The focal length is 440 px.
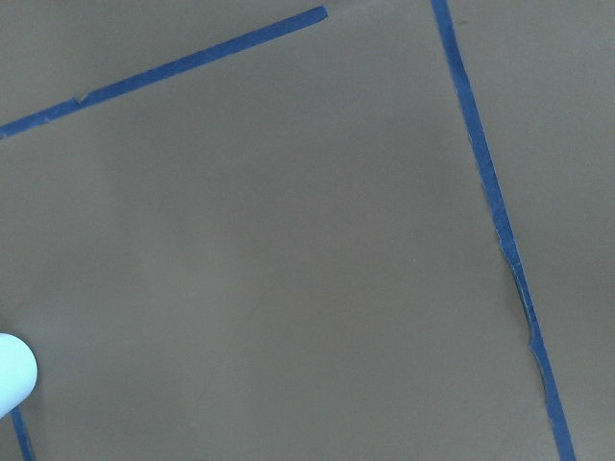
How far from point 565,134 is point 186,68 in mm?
262

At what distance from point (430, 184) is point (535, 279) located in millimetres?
94

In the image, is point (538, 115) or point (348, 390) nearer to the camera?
point (538, 115)

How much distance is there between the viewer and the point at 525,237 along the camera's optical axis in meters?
0.296

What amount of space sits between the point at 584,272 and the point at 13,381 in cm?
40.3

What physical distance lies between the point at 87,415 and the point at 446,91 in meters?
0.358

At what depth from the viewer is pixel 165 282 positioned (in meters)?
0.331

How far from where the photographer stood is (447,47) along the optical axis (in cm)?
29.6

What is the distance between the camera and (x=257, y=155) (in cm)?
31.6

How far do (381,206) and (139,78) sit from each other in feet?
0.651

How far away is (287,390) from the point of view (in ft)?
1.061

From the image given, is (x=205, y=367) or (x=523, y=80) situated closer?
(x=523, y=80)

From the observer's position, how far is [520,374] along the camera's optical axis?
11.86 inches

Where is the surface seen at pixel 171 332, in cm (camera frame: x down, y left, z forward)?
(7.8, 10.3, 33.2)

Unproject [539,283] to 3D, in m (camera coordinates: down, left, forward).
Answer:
(0.037, -0.154, 0.296)

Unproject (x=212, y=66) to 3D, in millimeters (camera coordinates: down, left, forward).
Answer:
(-116, 68, 317)

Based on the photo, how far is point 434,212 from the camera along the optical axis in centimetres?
30.3

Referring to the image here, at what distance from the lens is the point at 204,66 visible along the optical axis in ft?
1.042

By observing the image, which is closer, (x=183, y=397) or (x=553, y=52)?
(x=553, y=52)

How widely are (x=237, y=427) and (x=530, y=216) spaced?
0.841 ft

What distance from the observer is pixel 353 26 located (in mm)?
303
